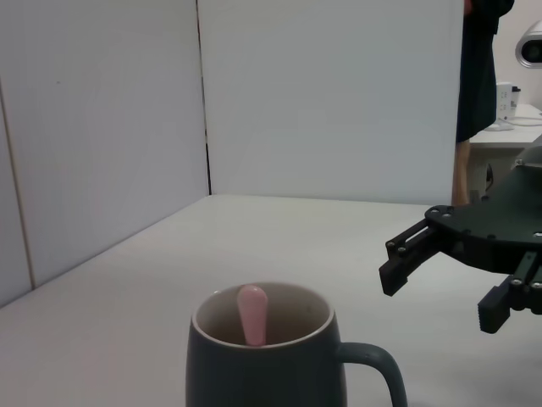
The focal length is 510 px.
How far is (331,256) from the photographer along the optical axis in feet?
1.976

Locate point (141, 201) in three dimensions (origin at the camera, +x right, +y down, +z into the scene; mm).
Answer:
(-173, -6, 724)

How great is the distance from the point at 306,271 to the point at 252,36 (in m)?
0.410

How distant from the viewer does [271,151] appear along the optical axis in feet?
2.764

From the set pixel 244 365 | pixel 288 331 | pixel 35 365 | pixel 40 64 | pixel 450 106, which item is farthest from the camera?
pixel 450 106

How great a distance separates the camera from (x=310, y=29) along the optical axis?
76.3 cm

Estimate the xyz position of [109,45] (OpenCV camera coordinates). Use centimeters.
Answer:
(-18.9, -19.5, 63.2)

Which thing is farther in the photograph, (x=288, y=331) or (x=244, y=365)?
(x=288, y=331)

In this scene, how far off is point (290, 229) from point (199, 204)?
0.696 ft

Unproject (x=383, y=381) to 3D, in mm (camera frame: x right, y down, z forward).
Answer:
(83, 124, 368)

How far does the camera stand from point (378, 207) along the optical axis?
78.8cm

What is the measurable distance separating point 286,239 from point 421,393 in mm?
336

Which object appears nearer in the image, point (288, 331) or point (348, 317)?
point (288, 331)

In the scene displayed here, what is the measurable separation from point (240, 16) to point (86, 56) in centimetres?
28.3

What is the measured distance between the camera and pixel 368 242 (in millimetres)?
643

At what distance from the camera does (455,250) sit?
0.321m

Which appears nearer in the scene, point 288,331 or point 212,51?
point 288,331

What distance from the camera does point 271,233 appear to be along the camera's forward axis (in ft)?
2.278

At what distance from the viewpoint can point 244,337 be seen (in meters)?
0.313

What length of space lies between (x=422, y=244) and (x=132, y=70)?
1.584 feet

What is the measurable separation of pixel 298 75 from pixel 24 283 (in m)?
0.479

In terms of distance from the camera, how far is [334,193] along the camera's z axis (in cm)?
82.6

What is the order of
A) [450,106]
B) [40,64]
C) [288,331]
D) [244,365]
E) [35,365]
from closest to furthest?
[244,365] → [288,331] → [35,365] → [40,64] → [450,106]
